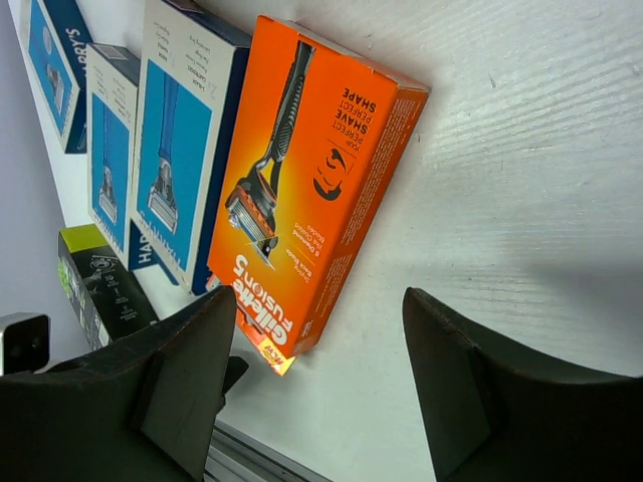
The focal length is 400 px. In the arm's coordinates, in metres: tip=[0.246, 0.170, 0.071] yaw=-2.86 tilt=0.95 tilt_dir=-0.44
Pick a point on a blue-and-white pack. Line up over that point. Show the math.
Blue-and-white pack: at (56, 35)
Going straight down, the gripper lands at: (414, 249)
Error right in the picture ≈ -0.420 m
Error up in the picture ≈ 0.143 m
Picture right, in the arm's axes = (cos(yaw), sin(yaw)) = (cos(-2.86), sin(-2.86)) = (-0.961, -0.278)
Picture up, in the arm's axes = (-sin(yaw), cos(yaw)) = (0.278, -0.961)
Move = error right × picture right + error up × picture up = -0.420 × (-0.961, -0.278) + 0.143 × (0.278, -0.961) = (0.443, -0.021) m
Target = tip + move = (0.246, 0.170) + (0.443, -0.021) = (0.689, 0.149) m
Distance to move = √(0.443² + (-0.021)²) = 0.443 m
Lined up before moving (within 0.02 m)? 0.443 ≥ 0.02, so no
